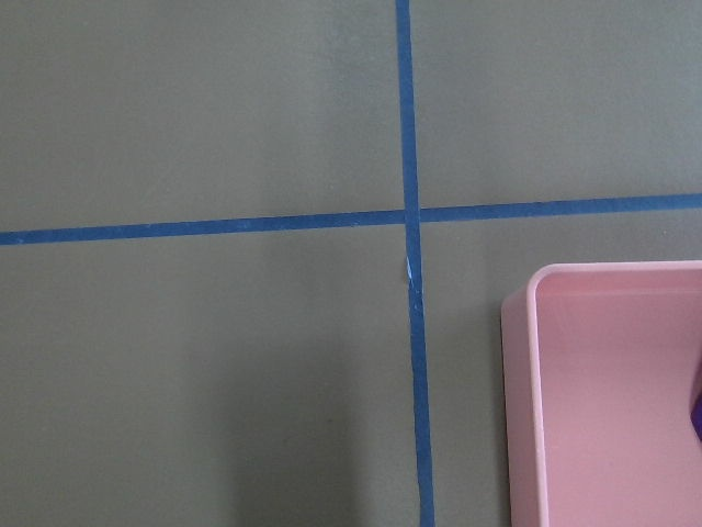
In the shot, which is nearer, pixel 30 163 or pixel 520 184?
pixel 520 184

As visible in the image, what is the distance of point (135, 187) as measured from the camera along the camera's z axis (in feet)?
1.223

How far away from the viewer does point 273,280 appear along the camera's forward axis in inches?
14.14

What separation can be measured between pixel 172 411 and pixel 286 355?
0.089 meters

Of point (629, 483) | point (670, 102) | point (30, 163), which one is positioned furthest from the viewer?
point (30, 163)

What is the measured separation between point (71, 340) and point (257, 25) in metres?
0.268

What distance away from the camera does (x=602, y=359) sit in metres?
0.336

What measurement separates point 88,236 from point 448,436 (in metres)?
0.293

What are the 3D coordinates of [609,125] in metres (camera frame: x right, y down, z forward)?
(0.179, -0.095, 0.354)

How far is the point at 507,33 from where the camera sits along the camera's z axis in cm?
36.5

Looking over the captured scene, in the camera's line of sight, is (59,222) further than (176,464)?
Yes

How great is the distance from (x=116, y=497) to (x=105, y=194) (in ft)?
0.706

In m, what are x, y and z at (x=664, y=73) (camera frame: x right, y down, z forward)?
(0.219, -0.133, 0.355)

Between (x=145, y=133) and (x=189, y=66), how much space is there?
6.0 centimetres

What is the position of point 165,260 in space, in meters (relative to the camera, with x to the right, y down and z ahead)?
(-0.135, -0.001, 0.366)

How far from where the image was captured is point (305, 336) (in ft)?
1.160

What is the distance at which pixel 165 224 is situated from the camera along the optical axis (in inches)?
14.51

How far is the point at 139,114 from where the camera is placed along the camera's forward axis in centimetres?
37.8

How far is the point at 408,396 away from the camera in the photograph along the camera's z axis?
34.5 centimetres

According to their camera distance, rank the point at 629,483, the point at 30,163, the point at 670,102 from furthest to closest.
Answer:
the point at 30,163
the point at 670,102
the point at 629,483

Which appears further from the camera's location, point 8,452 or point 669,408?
point 8,452

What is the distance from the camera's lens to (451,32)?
368mm

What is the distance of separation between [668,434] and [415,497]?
0.557ft
